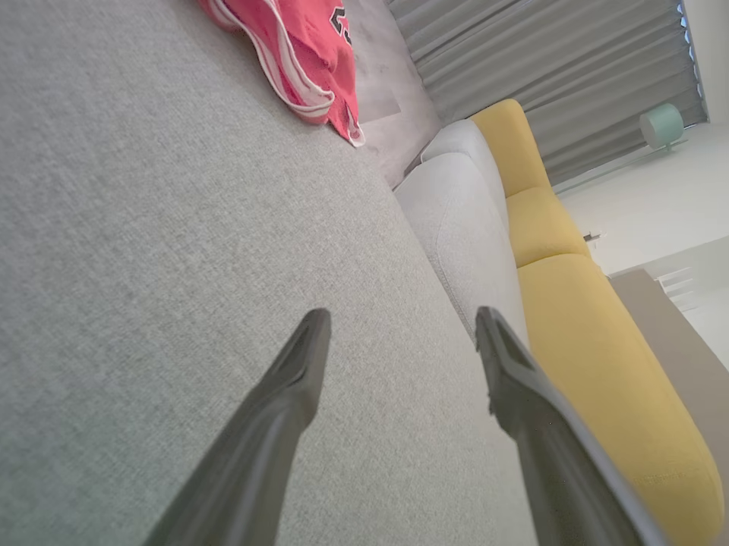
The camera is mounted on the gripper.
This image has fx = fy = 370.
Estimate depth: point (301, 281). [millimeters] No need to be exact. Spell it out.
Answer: Two hundred eleven millimetres
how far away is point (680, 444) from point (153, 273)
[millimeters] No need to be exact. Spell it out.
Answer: Nine hundred seventy-three millimetres
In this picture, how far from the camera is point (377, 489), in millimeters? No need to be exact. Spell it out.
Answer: Two hundred millimetres
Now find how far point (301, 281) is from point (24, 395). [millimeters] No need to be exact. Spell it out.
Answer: One hundred twenty-four millimetres
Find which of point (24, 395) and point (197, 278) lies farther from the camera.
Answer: Point (197, 278)
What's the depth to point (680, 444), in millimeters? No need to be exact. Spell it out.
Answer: Six hundred seventy-seven millimetres
